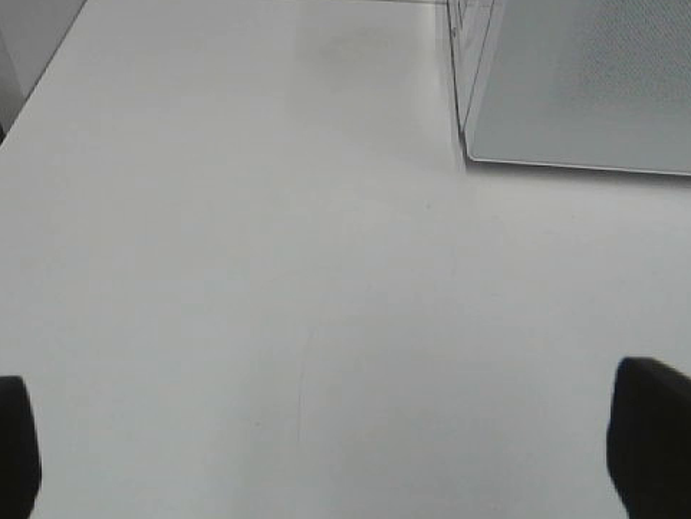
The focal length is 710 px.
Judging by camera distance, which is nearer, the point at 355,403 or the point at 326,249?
the point at 355,403

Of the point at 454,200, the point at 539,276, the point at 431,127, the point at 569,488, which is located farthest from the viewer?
the point at 431,127

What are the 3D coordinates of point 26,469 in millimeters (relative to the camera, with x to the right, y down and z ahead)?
(-52, 34, 116)

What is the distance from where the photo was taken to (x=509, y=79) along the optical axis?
0.47m

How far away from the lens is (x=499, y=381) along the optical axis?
421 millimetres

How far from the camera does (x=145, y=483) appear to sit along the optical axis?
369 millimetres

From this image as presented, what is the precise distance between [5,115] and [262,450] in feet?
1.23

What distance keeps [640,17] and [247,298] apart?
29.3cm

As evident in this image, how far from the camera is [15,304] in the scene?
43.5 cm

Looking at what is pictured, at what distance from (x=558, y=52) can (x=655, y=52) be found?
0.06 m

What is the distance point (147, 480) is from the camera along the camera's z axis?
36.9 cm

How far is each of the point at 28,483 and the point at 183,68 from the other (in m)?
0.53

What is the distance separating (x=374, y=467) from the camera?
1.253ft

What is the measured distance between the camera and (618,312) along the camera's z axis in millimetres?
459

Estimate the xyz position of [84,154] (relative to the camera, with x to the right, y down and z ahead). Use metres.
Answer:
(-0.197, -0.079, 0.526)

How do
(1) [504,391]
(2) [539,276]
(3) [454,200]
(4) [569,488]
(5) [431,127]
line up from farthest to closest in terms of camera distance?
(5) [431,127], (3) [454,200], (2) [539,276], (1) [504,391], (4) [569,488]

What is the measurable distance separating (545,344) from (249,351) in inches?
7.04

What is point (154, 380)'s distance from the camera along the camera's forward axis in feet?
1.33

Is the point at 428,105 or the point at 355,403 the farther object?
the point at 428,105

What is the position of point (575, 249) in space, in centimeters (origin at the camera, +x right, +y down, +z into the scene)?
(15.6, -0.7, 49.1)

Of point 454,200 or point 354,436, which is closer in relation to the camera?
point 354,436

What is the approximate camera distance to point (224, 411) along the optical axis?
0.40 metres

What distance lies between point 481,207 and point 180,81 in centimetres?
27.5
